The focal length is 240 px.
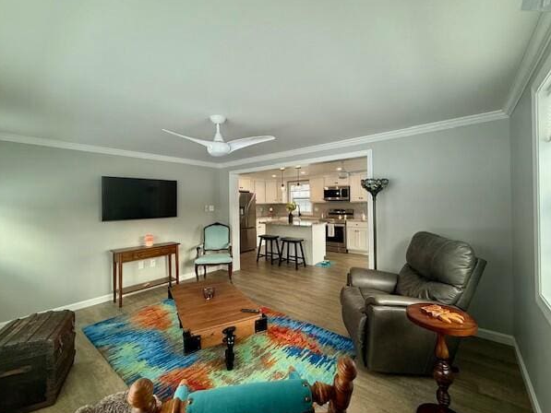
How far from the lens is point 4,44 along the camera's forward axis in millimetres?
1314

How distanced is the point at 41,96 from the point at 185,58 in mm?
1476

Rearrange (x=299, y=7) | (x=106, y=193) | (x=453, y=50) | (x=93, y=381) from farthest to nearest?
(x=106, y=193) > (x=93, y=381) > (x=453, y=50) > (x=299, y=7)

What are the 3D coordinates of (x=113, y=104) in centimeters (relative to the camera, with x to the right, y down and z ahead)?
(-149, -94, 214)

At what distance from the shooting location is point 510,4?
44.6 inches

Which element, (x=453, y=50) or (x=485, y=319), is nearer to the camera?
(x=453, y=50)

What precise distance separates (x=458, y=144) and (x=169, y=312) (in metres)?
4.17

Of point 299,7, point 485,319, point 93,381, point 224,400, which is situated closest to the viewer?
point 224,400

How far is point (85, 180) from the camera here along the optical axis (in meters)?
3.57

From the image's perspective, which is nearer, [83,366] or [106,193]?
[83,366]

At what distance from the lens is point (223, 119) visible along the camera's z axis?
2472 millimetres

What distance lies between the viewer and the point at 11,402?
5.64 ft

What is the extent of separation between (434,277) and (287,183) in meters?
6.83

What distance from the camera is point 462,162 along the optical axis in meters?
2.74

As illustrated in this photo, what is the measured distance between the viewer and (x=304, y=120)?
266 cm

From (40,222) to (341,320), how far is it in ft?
13.7

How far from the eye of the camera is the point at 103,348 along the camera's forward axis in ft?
8.11

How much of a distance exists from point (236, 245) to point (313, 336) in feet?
10.1

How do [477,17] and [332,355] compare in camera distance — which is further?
[332,355]

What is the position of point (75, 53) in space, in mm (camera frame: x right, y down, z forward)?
(-1216, -934, 1406)

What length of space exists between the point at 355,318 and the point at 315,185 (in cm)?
620

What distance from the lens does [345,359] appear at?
765mm

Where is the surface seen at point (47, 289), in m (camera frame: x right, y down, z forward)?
(-3.12, 1.14, 3.23)
